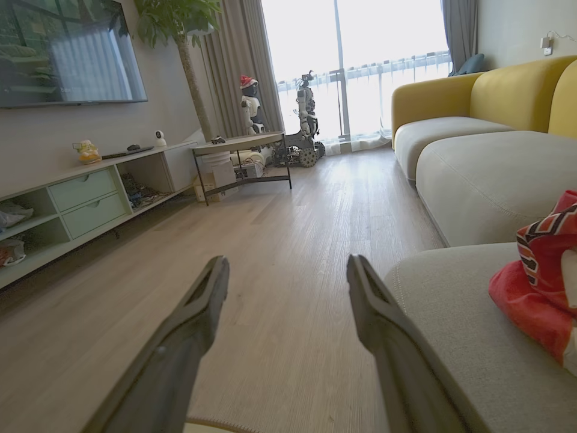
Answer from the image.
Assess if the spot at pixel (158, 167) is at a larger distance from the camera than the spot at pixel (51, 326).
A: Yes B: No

A

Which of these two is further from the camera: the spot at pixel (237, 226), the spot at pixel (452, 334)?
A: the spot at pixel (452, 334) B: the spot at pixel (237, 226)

B

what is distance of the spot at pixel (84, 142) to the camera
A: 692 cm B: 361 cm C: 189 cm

C

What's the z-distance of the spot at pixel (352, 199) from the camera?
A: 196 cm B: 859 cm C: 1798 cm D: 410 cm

A

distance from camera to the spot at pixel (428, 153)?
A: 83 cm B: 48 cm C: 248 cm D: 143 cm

D

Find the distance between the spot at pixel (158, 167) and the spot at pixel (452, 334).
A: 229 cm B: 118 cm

A

